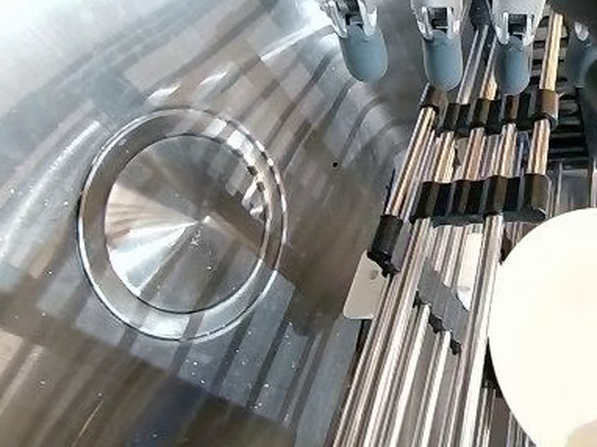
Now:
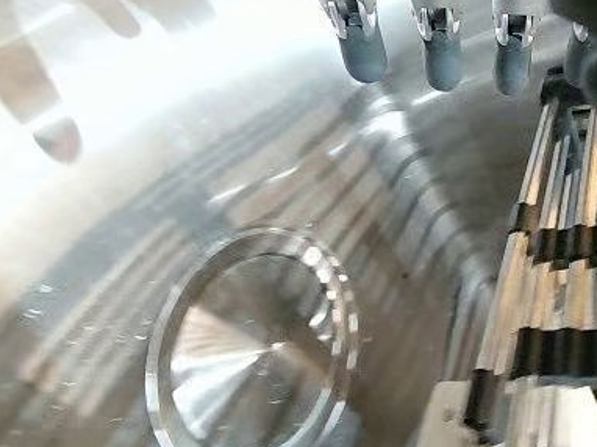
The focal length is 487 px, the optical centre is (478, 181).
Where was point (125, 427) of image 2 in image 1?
[59, 280]
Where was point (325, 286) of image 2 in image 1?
[253, 169]
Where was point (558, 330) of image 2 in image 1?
[453, 182]
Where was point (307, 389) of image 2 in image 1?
[240, 259]
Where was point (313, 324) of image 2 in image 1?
[243, 202]
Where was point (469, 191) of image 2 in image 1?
[398, 85]
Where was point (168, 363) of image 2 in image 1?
[97, 228]
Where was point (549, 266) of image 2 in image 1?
[452, 134]
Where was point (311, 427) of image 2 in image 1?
[247, 290]
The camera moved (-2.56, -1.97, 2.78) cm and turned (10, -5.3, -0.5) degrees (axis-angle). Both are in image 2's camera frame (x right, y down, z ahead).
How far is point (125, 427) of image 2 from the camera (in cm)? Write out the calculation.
Match in image 1: (59, 280)
Lens distortion: small
Without the rotation = (59, 280) rotated by (-10, 5.3, 0.5) degrees = (113, 358)
Disparity in y = 358 - 427 = -69 px
Pixels from centre = 358 - 181 = 177 px
Depth = (focal length × move down - pixels from centre × move ahead) / disparity = (487 × (-1.97) - 177 × 2.78) / (-69) = (-959.39 - 492.06) / (-69) = -1451.45 / (-69) = 21.0 cm
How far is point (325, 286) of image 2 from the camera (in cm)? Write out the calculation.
Match in image 1: (253, 169)
Lens distortion: small
Without the rotation = (253, 169) rotated by (-10, 5.3, 0.5) degrees = (303, 252)
Disparity in y = 252 - 286 = -34 px
Pixels from centre = 252 - 181 = 71 px
Depth = (focal length × move down - pixels from centre × move ahead) / disparity = (487 × (-1.97) - 71 × 2.78) / (-34) = (-959.39 - 197.38) / (-34) = -1156.77 / (-34) = 34.0 cm
